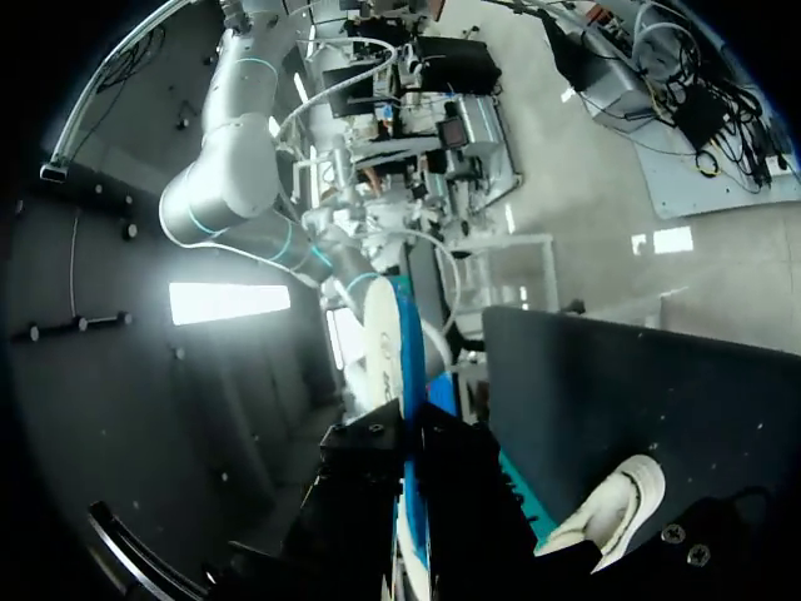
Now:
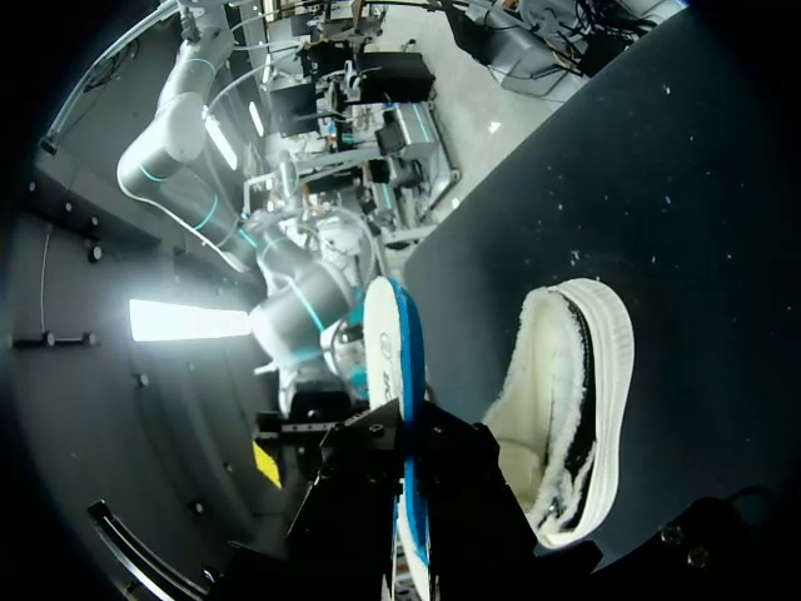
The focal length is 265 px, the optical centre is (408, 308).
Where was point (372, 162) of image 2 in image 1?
[429, 152]
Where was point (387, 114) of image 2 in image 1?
[449, 105]
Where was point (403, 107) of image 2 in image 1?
[466, 99]
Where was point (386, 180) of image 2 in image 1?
[441, 171]
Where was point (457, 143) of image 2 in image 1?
[522, 147]
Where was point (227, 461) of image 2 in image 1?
[254, 431]
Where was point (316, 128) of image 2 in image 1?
[370, 111]
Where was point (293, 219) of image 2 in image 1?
[346, 209]
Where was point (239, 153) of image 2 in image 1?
[282, 123]
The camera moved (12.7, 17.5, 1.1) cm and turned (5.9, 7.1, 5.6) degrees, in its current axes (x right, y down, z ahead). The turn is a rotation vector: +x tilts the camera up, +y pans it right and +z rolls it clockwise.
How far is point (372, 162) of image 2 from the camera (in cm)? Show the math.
Same point in image 1: (429, 152)
Lens distortion: too large to triangulate
Depth by eye ~ 214.6 cm
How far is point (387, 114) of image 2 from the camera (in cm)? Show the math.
Same point in image 1: (449, 105)
Lens distortion: too large to triangulate
Depth by eye ~ 164.1 cm
